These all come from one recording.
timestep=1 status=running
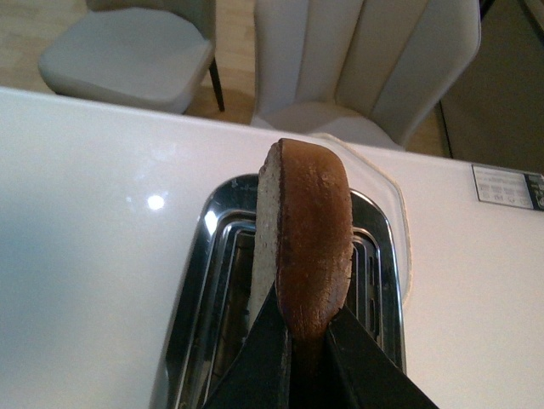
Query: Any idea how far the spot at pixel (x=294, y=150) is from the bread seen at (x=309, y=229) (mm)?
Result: 26
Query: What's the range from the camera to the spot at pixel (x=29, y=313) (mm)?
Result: 387
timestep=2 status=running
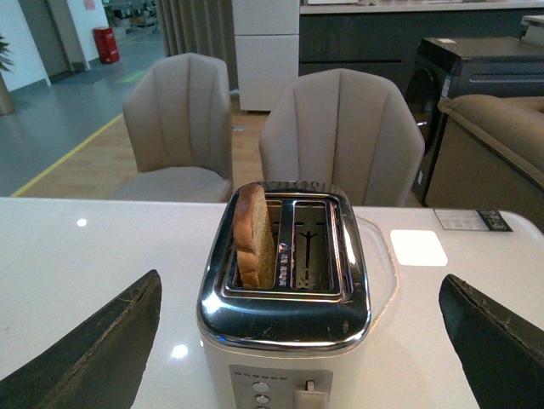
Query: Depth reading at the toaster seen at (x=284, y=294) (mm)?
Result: 292
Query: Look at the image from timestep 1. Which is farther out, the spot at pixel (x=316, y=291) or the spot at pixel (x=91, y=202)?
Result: spot at pixel (x=91, y=202)
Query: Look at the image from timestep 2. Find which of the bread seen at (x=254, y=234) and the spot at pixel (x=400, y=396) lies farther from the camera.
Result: spot at pixel (x=400, y=396)
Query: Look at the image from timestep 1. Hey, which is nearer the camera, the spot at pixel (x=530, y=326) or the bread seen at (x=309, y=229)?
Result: bread seen at (x=309, y=229)
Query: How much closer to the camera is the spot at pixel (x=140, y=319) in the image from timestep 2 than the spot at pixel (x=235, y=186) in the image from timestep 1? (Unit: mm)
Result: 186
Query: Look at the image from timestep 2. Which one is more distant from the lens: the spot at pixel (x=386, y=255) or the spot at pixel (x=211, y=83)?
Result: spot at pixel (x=211, y=83)
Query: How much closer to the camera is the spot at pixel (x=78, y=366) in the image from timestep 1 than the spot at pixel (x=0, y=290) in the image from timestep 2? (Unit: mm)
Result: 201
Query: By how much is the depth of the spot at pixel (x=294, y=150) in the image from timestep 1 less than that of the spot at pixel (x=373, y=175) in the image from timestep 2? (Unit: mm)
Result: 1010
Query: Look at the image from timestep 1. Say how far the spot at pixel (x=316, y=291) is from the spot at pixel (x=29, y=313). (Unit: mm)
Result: 437
